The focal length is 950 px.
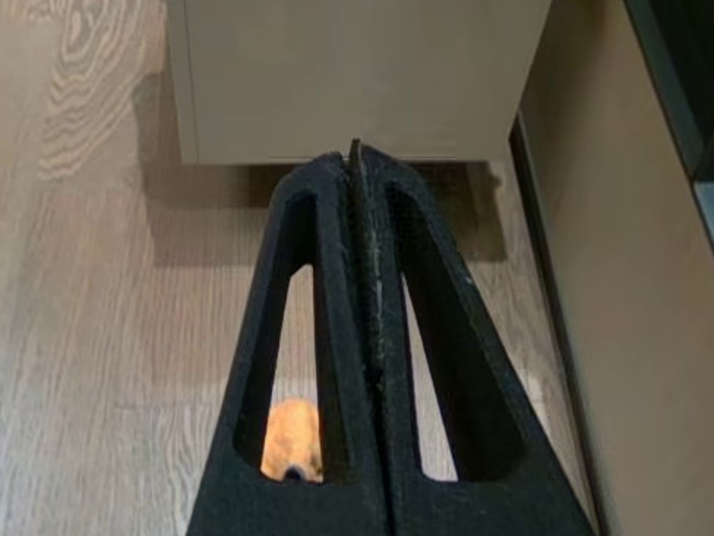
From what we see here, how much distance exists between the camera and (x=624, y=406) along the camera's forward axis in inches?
36.53

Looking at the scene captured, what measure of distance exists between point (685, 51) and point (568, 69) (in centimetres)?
24.4

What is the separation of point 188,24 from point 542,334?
21.73 inches

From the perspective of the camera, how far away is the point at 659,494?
0.859 meters

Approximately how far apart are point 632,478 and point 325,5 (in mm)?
542

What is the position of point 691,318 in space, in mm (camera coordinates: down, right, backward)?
(40, 269, -793)

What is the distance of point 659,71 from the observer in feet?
2.699

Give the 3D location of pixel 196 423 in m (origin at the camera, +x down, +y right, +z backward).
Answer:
(0.169, -0.182, -1.014)

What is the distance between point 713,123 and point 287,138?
46.4 cm

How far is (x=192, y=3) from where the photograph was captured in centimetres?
87.3

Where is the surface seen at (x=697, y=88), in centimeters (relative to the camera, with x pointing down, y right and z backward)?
(-15.2, 28.0, -79.8)

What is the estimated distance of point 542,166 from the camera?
1.158 m

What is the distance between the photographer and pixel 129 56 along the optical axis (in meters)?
1.312

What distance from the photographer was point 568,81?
1059mm

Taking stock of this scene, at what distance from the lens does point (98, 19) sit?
53.04 inches

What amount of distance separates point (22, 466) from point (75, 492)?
6.6cm

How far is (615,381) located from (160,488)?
478 millimetres

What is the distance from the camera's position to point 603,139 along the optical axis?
96.4cm
